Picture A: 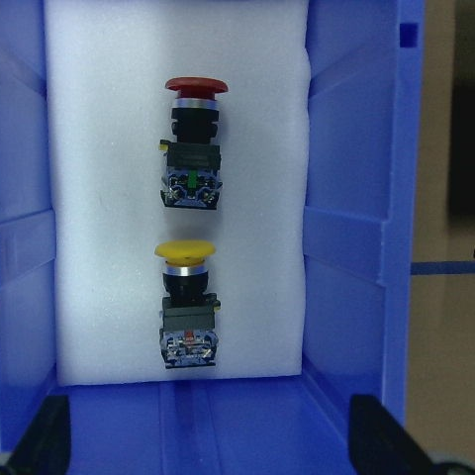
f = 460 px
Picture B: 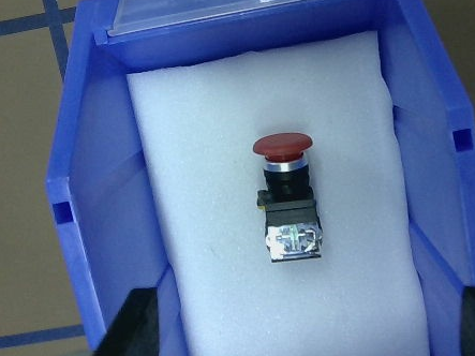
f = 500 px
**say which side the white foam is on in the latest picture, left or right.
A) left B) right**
B) right

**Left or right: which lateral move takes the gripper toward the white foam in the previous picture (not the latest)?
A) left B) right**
A) left

